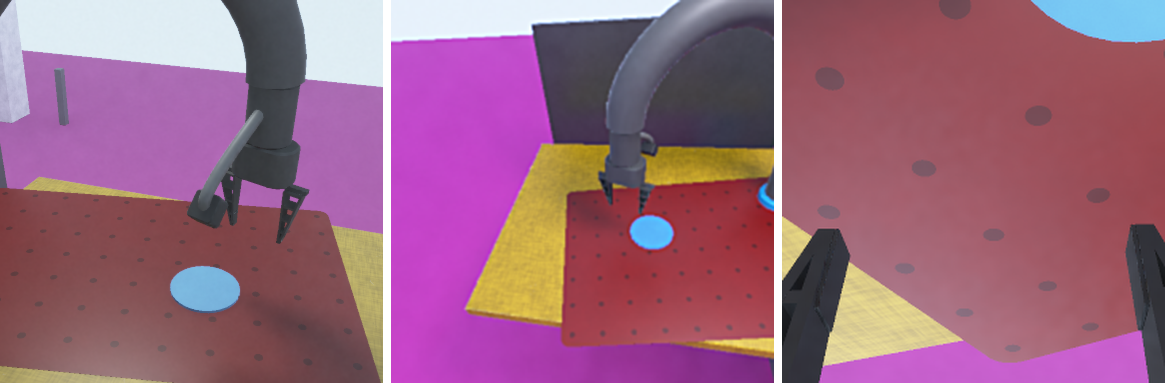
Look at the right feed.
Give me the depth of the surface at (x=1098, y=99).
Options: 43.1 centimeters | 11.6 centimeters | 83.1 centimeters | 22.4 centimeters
22.4 centimeters

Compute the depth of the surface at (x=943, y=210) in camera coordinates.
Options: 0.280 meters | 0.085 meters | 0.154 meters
0.280 meters

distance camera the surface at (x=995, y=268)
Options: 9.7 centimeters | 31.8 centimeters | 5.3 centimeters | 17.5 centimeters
31.8 centimeters

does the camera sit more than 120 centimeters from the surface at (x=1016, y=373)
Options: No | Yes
Yes

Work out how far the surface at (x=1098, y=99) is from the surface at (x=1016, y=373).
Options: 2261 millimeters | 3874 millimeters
2261 millimeters

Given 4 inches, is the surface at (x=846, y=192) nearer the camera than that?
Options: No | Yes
No

